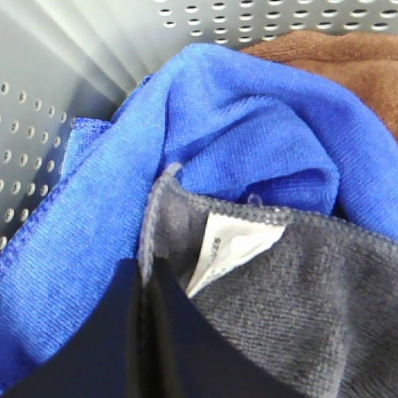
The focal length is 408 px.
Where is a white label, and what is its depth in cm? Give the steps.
Position in the image: (230, 250)
Edges: (208, 216), (239, 265)
Size in the image = sqrt((239 - 208)**2 + (265 - 216)**2) = 58 px
Actual size ~ 1.8 cm
Depth = focal length * actual size / size in the image = 408 * 1.8 / 58 = 12.7 cm
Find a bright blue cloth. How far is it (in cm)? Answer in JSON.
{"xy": [209, 141], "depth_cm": 14.5}
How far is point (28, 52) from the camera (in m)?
0.131
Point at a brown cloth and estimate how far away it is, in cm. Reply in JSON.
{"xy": [358, 67], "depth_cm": 16.6}
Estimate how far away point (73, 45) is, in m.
0.150
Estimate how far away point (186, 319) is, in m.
0.084
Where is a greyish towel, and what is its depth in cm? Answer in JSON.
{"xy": [292, 299], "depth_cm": 12.4}
